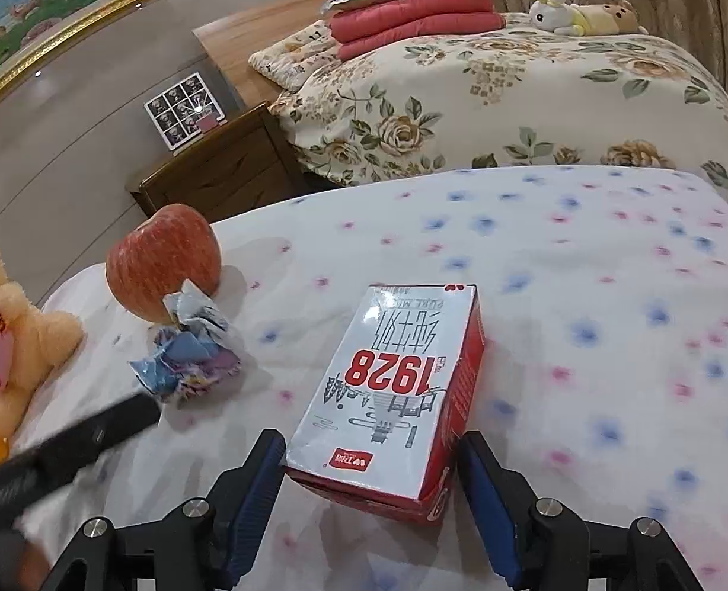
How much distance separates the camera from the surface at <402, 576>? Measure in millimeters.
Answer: 93 mm
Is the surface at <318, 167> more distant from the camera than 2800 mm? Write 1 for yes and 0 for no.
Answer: 0
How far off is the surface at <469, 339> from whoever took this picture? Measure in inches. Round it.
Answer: 5 in
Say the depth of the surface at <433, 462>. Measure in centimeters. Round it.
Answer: 9 cm
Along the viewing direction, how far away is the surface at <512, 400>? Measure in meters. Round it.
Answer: 0.13 m
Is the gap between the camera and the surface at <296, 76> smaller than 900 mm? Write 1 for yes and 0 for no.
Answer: 0
